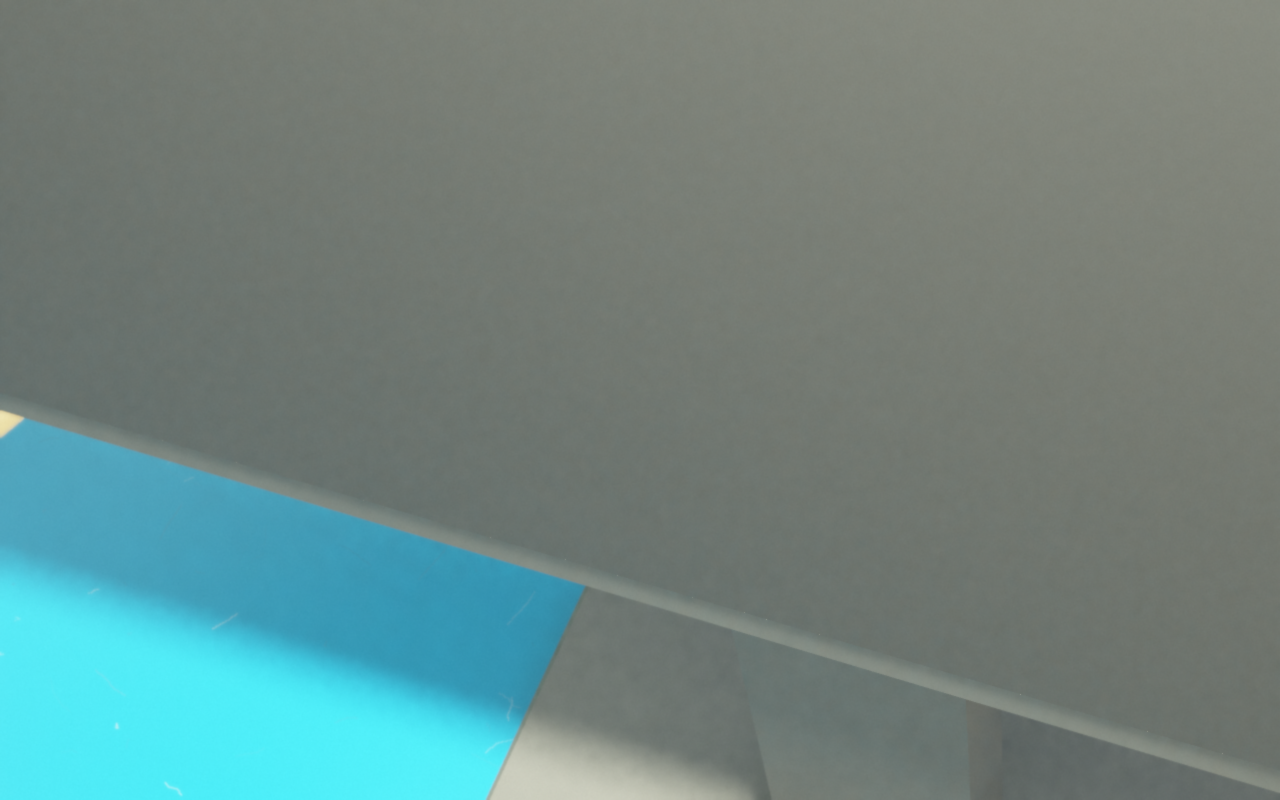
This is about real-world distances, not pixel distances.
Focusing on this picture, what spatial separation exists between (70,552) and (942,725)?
319mm

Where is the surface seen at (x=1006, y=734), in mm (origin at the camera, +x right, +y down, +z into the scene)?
(101, 92, 582)

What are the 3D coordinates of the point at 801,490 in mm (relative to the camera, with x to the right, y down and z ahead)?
(30, 17, 391)

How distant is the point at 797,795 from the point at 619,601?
0.324 feet

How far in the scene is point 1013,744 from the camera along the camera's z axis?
22.84 inches

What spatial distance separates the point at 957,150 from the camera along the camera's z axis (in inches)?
11.54

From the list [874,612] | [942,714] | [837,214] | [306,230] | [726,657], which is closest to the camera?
[837,214]

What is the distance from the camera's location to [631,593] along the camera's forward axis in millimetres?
460

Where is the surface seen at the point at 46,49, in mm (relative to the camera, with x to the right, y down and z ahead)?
(-103, -61, 367)

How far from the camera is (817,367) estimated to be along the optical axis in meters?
0.354

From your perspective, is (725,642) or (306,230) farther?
(725,642)

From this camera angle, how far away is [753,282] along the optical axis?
0.340 metres

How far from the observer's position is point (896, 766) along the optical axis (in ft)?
1.662

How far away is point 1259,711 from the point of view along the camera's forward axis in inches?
15.43

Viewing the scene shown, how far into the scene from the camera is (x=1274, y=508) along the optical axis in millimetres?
335

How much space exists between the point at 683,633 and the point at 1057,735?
0.361 ft

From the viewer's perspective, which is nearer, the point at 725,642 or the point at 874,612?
the point at 874,612

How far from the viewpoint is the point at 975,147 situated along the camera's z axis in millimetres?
291

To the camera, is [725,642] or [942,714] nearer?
[942,714]

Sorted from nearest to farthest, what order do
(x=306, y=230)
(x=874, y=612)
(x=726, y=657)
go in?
(x=306, y=230)
(x=874, y=612)
(x=726, y=657)

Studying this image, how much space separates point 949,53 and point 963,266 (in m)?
0.046

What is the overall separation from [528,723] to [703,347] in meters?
0.266

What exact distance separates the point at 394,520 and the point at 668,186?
0.173 m
